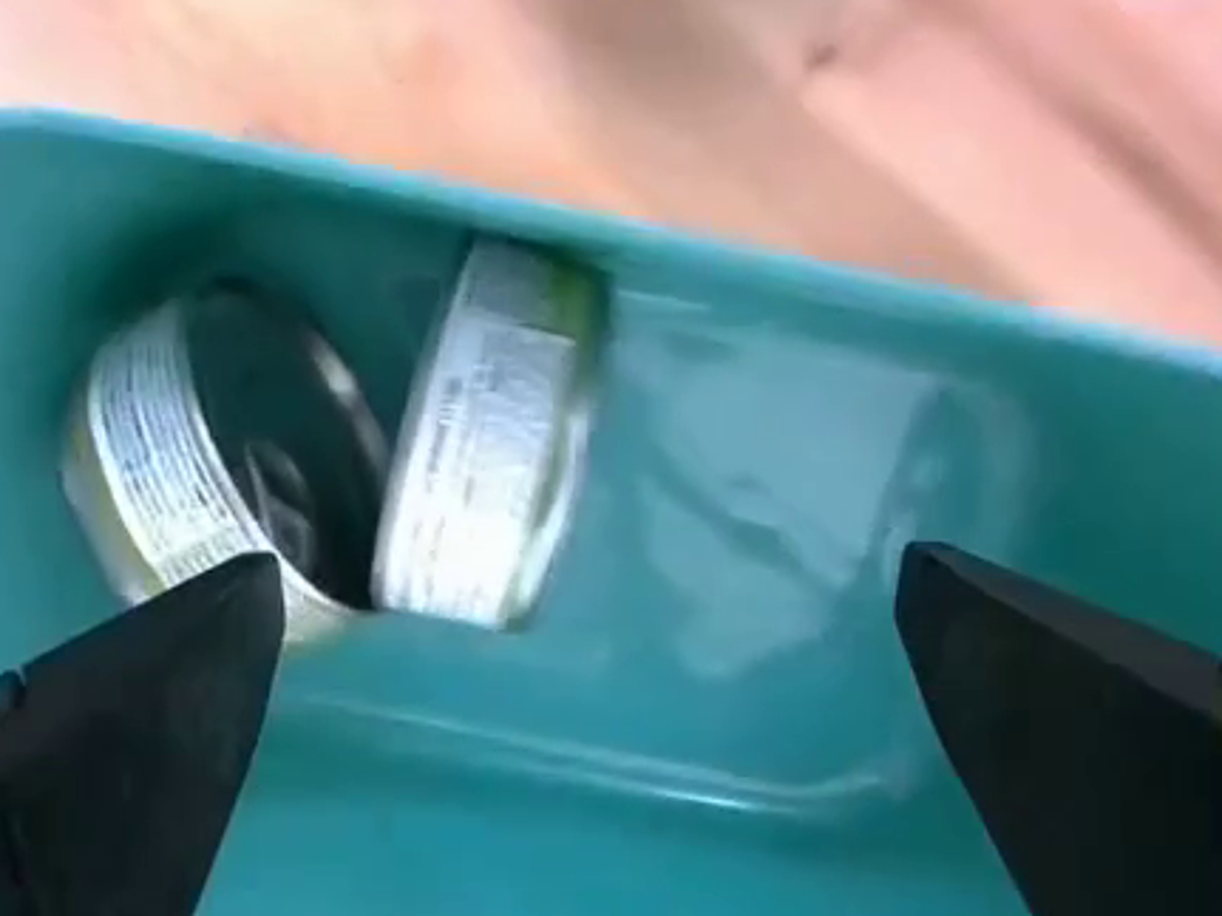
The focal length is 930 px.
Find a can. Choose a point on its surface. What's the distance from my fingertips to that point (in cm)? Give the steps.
Where the fingertips would meet: at (612, 608), depth ≈ 10.9 cm
Can: at (483, 489), depth ≈ 18.0 cm
Forward = object depth - fingertip depth = 18.0 - 10.9 = 7.1 cm
Right of the fingertips ≈ -1.8 cm
Down from the fingertips ≈ -1.1 cm
Straight-line distance = √(forward² + right² + down²) = √(7.1² + (-1.8)² + (-1.1)²) = 7.4 cm
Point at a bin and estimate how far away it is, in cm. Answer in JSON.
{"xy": [639, 778], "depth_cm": 28.2}
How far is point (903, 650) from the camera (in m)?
0.266
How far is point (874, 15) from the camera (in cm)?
21.9
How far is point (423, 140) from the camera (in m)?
0.231
